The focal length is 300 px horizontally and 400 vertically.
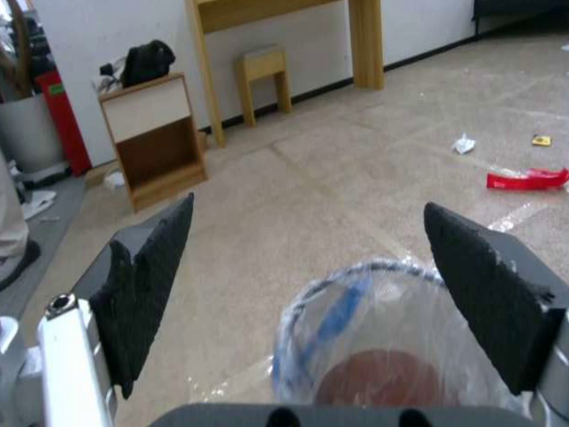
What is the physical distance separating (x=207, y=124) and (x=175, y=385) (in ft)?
6.383

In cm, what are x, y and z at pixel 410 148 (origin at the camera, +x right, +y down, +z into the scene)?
(59.2, -22.9, 138.8)

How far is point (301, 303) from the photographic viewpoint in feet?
1.188

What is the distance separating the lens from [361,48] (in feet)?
8.117

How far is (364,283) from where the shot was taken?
0.396 m

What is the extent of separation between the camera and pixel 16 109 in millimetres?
2080

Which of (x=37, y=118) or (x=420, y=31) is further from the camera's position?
(x=420, y=31)

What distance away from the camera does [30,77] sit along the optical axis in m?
2.120

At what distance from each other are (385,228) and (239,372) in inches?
22.11

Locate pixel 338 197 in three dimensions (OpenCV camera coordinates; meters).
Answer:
(0.215, -0.049, 1.174)

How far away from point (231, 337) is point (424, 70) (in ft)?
8.466

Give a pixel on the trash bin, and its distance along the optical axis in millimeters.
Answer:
(383, 347), 416 millimeters

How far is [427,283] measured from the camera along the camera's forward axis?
36.0cm

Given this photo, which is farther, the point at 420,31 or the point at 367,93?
the point at 420,31

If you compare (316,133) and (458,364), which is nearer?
(458,364)

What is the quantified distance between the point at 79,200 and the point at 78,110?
1.909 ft

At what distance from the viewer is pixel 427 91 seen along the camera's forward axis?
206.8cm

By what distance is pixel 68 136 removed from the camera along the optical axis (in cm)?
213.4
